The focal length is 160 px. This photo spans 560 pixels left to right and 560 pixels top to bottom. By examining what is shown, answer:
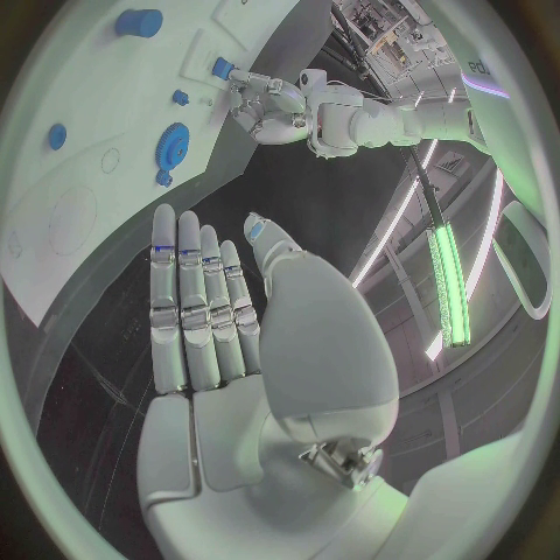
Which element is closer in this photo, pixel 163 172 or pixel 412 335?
pixel 163 172

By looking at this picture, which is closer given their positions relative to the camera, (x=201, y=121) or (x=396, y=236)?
(x=201, y=121)

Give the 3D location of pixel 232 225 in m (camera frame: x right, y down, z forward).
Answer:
(-0.293, -0.300, 1.052)

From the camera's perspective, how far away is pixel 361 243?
3.728 feet

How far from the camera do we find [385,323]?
2.04m

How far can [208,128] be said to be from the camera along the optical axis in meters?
0.23

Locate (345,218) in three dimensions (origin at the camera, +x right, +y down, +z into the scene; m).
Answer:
(0.518, -0.353, 1.042)

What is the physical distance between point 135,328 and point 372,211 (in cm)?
154.8

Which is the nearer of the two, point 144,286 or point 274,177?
point 144,286

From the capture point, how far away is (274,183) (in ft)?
3.11

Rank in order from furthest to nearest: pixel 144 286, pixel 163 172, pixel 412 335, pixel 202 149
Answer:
pixel 412 335 > pixel 144 286 > pixel 202 149 > pixel 163 172

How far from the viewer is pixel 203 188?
1.316ft

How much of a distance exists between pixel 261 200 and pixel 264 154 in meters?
0.24

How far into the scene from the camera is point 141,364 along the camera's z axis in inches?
19.83

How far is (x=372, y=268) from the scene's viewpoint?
7.902 feet

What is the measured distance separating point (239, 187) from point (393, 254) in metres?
2.15

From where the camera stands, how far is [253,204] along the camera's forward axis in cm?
102.0

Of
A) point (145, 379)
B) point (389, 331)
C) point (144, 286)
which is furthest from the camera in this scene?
point (389, 331)

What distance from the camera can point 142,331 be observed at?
1.815 ft

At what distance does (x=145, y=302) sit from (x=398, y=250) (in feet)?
10.08

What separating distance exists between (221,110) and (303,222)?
908mm

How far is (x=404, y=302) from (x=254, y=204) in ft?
7.26

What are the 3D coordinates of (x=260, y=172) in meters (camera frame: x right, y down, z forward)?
(-0.088, -0.543, 0.903)
